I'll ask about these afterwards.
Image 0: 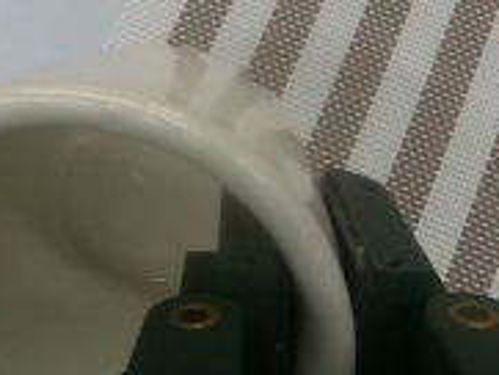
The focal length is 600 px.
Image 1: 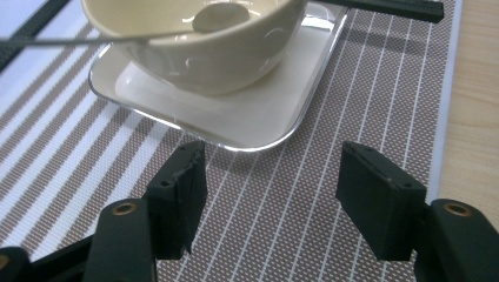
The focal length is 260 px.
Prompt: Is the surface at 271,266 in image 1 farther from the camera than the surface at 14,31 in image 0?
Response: No.

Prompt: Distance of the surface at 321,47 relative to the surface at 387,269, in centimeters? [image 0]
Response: 9.9 cm.

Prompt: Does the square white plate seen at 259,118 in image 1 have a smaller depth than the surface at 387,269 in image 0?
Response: No.

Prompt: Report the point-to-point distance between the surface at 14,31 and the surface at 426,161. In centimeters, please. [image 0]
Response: 11.4 cm.

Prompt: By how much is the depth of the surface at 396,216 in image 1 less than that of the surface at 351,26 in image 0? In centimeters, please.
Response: 9.5 cm.

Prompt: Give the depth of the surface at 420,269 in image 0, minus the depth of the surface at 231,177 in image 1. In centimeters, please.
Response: -7.5 cm.

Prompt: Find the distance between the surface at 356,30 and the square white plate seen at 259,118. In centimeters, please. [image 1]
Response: 10.2 cm.

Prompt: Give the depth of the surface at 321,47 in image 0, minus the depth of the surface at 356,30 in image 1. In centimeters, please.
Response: -2.7 cm.

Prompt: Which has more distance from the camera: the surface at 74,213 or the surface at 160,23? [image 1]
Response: The surface at 160,23.

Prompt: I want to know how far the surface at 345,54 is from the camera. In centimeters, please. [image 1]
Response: 18.0 cm.

